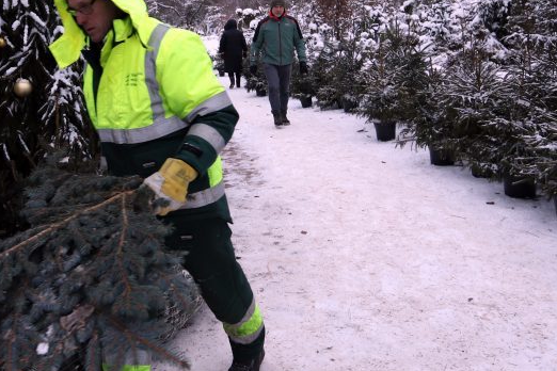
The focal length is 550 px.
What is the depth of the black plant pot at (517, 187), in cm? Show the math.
Opposite edges: (503, 187), (536, 187)
Real size ≈ 32.5 cm
Size in pixels = 536 − 503 = 33 px
Distance from the camera = focal length × real size / size in pixels = 550 × 32.5 / 33 = 541.7 cm
